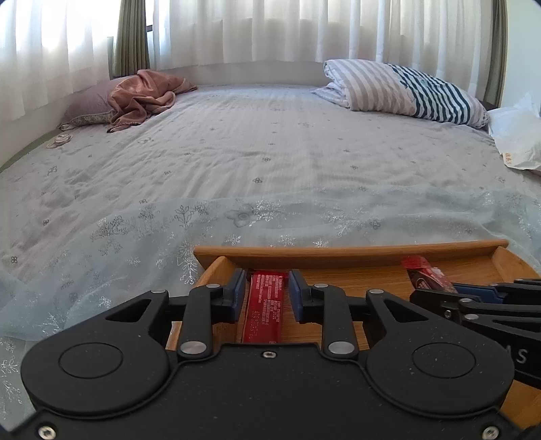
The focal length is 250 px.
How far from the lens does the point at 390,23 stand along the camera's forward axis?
1021 millimetres

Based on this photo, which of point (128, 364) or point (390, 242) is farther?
point (390, 242)

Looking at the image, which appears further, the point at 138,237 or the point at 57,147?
the point at 57,147

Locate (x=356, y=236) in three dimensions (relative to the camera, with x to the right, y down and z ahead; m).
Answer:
(0.094, 0.025, 0.263)

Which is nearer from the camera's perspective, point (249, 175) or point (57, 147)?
point (249, 175)

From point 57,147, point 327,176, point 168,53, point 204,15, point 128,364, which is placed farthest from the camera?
point 168,53

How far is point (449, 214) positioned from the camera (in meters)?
0.294

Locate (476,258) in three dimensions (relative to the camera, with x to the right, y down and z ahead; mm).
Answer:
(243, 52, 221)

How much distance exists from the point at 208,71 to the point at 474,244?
4.865ft

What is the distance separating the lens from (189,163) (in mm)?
423

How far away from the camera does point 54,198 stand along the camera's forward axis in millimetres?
318

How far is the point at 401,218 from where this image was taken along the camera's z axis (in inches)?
11.34

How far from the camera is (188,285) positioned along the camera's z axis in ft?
0.658

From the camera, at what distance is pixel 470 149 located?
0.627 m

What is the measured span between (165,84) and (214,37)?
1.450ft

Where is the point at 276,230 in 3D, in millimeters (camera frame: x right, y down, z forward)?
(7, 18, 272)

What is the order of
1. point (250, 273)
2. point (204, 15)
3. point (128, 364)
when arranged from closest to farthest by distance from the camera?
point (128, 364), point (250, 273), point (204, 15)

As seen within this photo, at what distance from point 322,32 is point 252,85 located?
0.502 meters

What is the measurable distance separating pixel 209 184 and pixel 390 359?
33.9cm

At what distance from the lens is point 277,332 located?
15.6cm

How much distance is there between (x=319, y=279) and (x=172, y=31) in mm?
1532

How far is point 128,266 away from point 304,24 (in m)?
1.441

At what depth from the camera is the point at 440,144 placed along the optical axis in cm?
62.0
